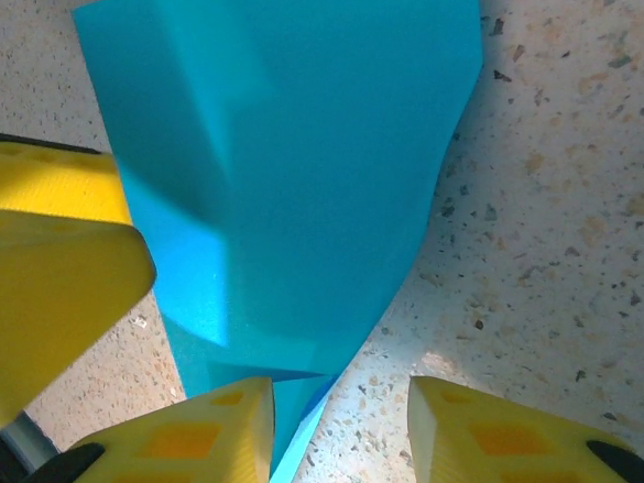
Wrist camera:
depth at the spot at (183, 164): 11.2 cm
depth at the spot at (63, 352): 8.1 cm
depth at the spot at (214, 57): 10.2 cm
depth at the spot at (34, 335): 7.7 cm
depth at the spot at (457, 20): 8.9 cm
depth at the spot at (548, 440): 6.4 cm
